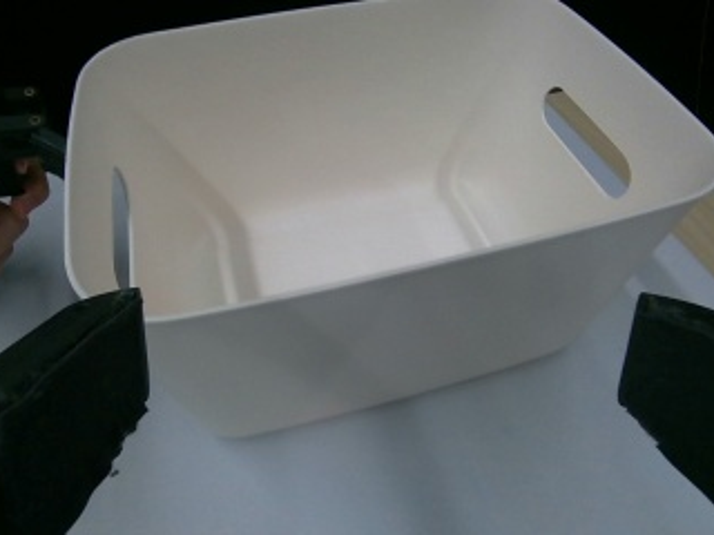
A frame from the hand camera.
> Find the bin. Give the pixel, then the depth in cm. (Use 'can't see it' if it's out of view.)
(x=398, y=324), 19.6 cm
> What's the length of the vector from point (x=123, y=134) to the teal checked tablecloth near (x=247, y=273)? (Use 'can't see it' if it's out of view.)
can't see it
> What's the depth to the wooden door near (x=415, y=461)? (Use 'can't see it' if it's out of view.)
can't see it
